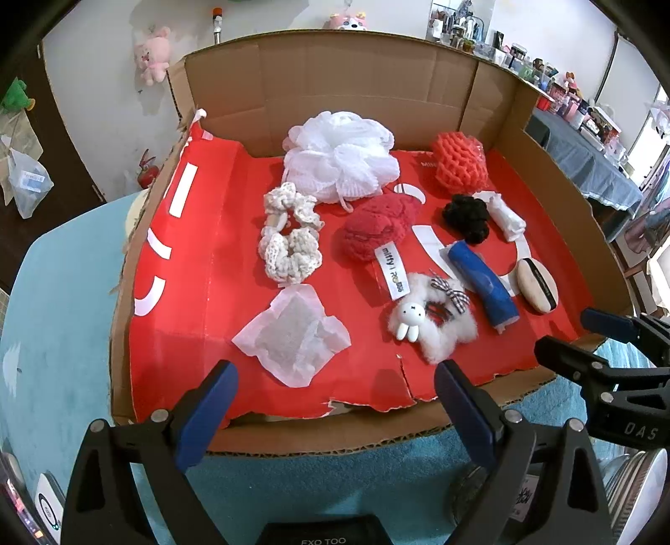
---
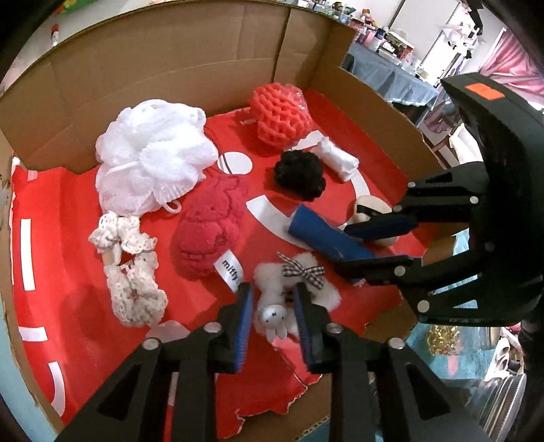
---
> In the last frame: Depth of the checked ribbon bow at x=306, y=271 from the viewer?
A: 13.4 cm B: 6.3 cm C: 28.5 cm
A
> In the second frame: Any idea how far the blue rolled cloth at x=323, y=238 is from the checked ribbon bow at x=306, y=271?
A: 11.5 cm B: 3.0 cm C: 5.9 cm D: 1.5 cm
B
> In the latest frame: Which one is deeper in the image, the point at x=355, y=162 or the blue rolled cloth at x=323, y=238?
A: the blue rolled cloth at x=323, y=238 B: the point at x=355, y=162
B
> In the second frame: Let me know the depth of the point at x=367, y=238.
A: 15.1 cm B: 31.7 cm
A
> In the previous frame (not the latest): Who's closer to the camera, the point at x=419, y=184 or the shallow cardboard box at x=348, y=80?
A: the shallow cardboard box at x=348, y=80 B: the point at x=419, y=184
A
